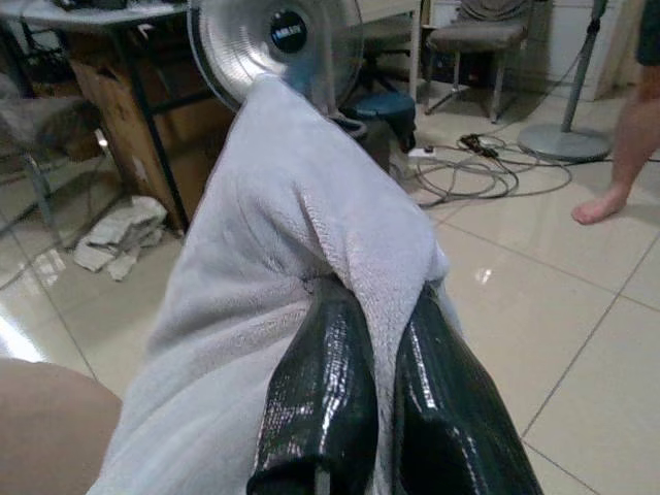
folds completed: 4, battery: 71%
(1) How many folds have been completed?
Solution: 4 folds have been completed.
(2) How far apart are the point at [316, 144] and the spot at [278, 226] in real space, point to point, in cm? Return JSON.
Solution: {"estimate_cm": 3.3}
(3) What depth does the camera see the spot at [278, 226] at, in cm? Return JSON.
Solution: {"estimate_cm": 10.6}
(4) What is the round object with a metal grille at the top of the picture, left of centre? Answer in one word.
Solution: Fan
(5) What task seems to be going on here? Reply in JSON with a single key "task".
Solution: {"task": "holding up a piece of soft grey fabric with the gripper"}
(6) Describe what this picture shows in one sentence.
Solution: A gripper with shiny black fingers holds a soft light grey cloth in a room with a tiled floor, a fan, chairs, loose cables and a person's bare foot.
